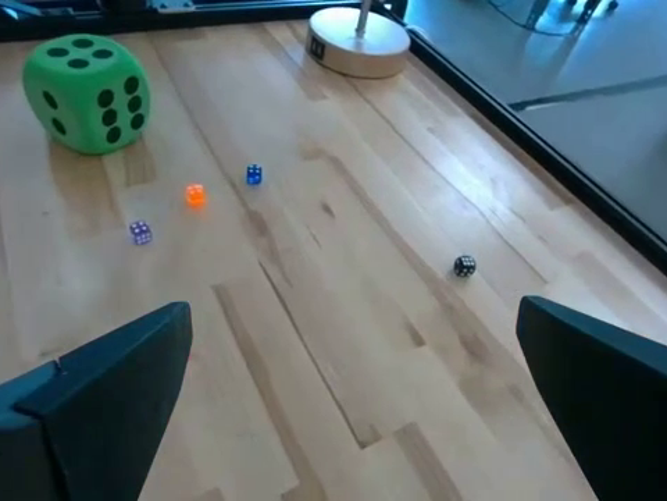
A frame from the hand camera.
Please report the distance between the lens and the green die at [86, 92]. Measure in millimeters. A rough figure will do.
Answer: Measured from the camera, the green die at [86, 92] is 369 millimeters away.
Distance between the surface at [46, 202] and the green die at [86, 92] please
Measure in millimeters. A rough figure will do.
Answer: A string stretched from the surface at [46, 202] to the green die at [86, 92] would measure 98 millimeters.
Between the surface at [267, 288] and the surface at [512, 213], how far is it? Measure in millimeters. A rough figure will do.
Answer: The direct distance between the surface at [512, 213] and the surface at [267, 288] works out to 268 millimeters.
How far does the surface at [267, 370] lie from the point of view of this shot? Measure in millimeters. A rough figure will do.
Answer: The z-distance from the camera to the surface at [267, 370] is 313 millimeters.
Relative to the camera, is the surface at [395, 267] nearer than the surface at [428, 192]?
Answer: Yes
